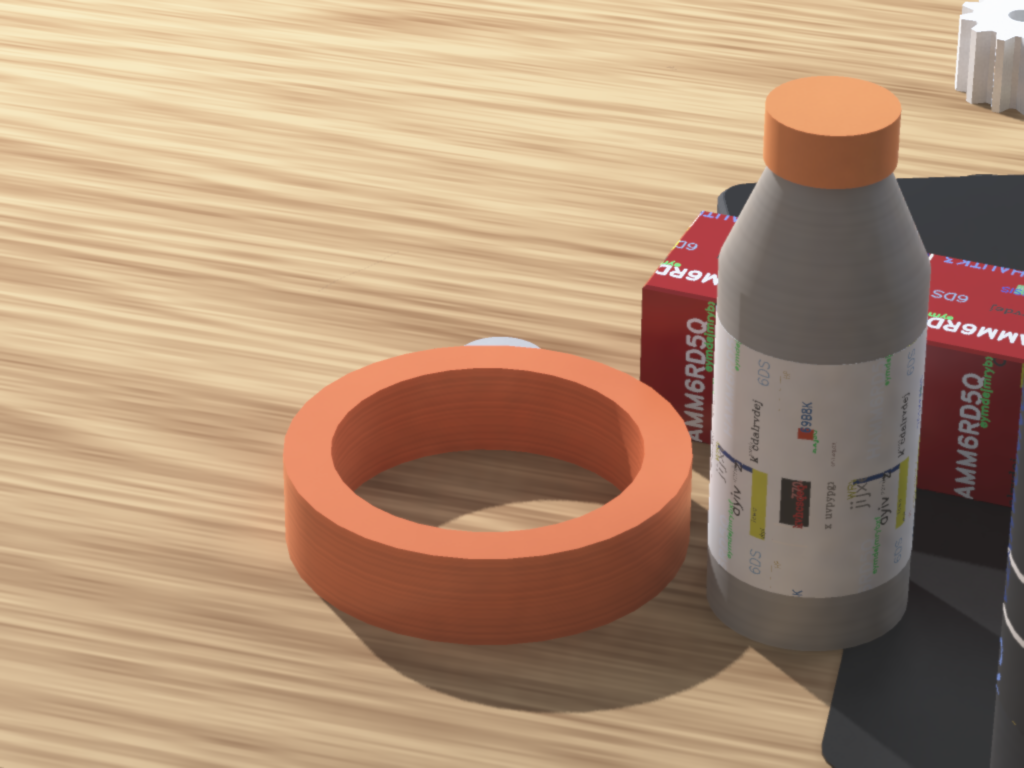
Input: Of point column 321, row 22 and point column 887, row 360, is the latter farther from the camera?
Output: No
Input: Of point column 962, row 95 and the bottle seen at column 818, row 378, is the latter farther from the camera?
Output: No
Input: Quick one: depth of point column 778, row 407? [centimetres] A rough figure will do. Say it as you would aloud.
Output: Eighty-three centimetres
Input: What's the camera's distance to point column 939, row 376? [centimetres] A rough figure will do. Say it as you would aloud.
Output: Ninety-one centimetres
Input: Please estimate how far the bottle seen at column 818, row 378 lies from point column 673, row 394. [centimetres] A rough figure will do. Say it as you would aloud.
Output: Twelve centimetres
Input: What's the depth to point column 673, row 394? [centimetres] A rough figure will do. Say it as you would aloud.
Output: Ninety-four centimetres
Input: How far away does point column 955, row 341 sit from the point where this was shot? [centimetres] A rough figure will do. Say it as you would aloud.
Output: Ninety centimetres
